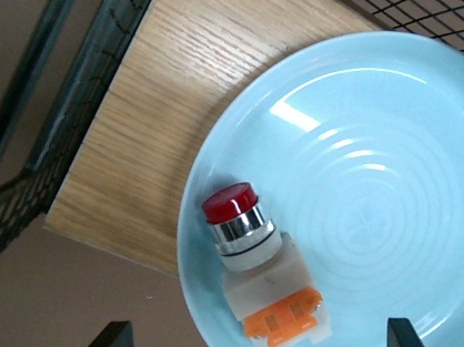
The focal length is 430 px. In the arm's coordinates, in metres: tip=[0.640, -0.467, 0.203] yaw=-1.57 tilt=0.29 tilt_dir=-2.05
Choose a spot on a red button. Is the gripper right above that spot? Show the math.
Red button: at (260, 267)
Where the gripper would land: (255, 306)
Offset right in the picture ≈ 0.004 m
Offset up in the picture ≈ 0.015 m
Picture right, in the arm's axes = (cos(yaw), sin(yaw)) = (cos(-1.57), sin(-1.57)) = (0.001, -1.000)
Picture up, in the arm's axes = (-sin(yaw), cos(yaw)) = (1.000, 0.001)
Move = offset right * picture right + offset up * picture up = 0.004 * (0.001, -1.000) + 0.015 * (1.000, 0.001) = (0.015, -0.004) m
Target = tip + move = (0.640, -0.467) + (0.015, -0.004) = (0.655, -0.471) m
Distance to move = sqrt(0.015^2 + (-0.004)^2) = 0.016 m
Lined up (within 0.02 m)? 0.016 < 0.02, so yes
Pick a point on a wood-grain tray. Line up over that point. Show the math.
Wood-grain tray: at (153, 108)
Where the gripper would land: (255, 306)
Offset right in the picture ≈ -0.035 m
Offset up in the picture ≈ 0.082 m
Picture right, in the arm's axes = (cos(yaw), sin(yaw)) = (cos(-1.57), sin(-1.57)) = (0.001, -1.000)
Picture up, in the arm's axes = (-sin(yaw), cos(yaw)) = (1.000, 0.001)
Move = offset right * picture right + offset up * picture up = -0.035 * (0.001, -1.000) + 0.082 * (1.000, 0.001) = (0.082, 0.035) m
Target = tip + move = (0.640, -0.467) + (0.082, 0.035) = (0.722, -0.432) m
Distance to move = sqrt(0.082^2 + 0.035^2) = 0.089 m
Lined up before the move (within 0.02 m)? 0.089 >= 0.02, so no
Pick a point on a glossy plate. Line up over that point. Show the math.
Glossy plate: at (397, 217)
Where the gripper would land: (255, 306)
Offset right in the picture ≈ 0.082 m
Offset up in the picture ≈ 0.021 m
Picture right, in the arm's axes = (cos(yaw), sin(yaw)) = (cos(-1.57), sin(-1.57)) = (0.001, -1.000)
Picture up, in the arm's axes = (-sin(yaw), cos(yaw)) = (1.000, 0.001)
Move = offset right * picture right + offset up * picture up = 0.082 * (0.001, -1.000) + 0.021 * (1.000, 0.001) = (0.021, -0.082) m
Target = tip + move = (0.640, -0.467) + (0.021, -0.082) = (0.661, -0.549) m
Distance to move = sqrt(0.021^2 + (-0.082)^2) = 0.085 m
Lined up before the move (within 0.02 m)? 0.085 >= 0.02, so no
